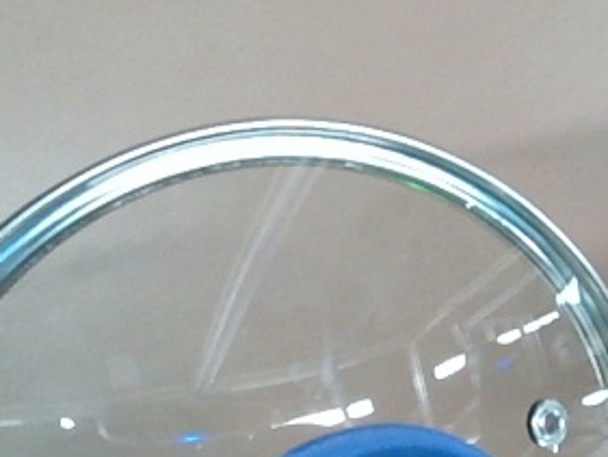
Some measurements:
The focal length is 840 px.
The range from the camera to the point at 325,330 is 34.6 cm.
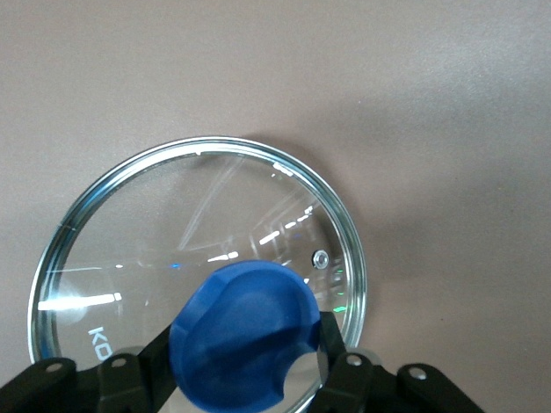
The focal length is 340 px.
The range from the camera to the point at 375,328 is 23.1 cm.
